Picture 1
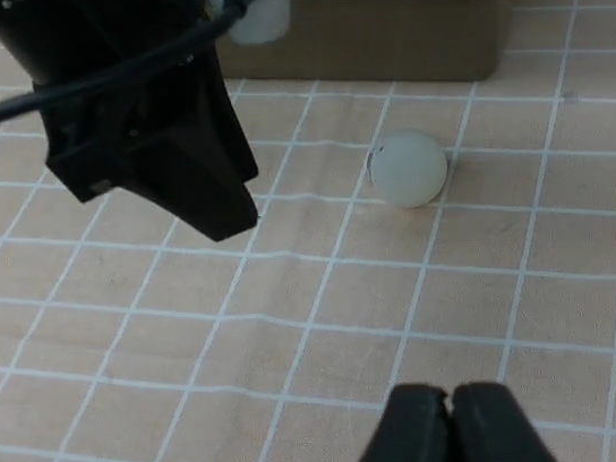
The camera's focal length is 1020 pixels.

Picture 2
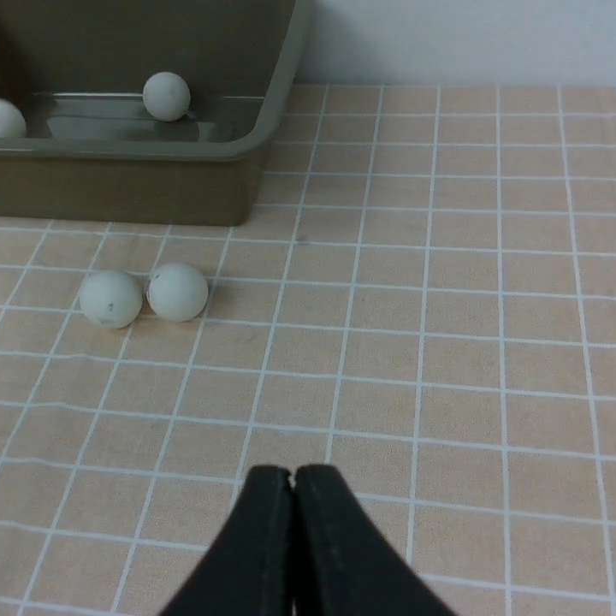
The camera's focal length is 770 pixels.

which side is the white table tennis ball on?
Left.
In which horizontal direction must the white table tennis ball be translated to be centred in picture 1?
Left.
